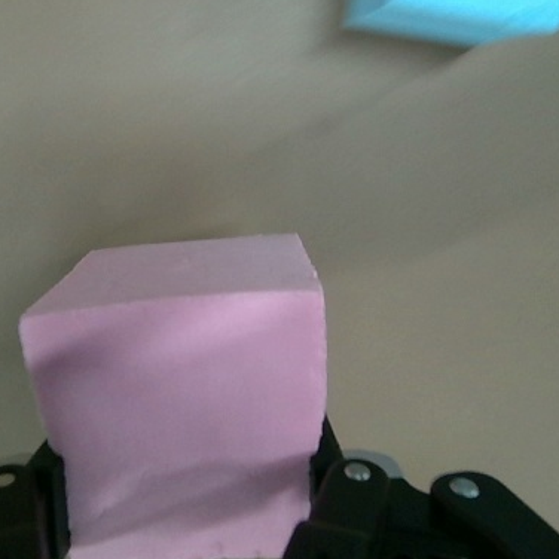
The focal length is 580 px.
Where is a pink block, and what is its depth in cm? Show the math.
Location: (174, 356)
Opposite edges: (41, 410), (324, 392)
Span in the image = √((324 - 41)² + (410 - 392)²) = 284 px
Actual span ≈ 5.9 cm
Depth = focal length × actual span / span in the image = 580 × 5.9 / 284 = 12.0 cm
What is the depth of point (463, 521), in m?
0.098
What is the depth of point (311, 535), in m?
0.088
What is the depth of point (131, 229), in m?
0.247
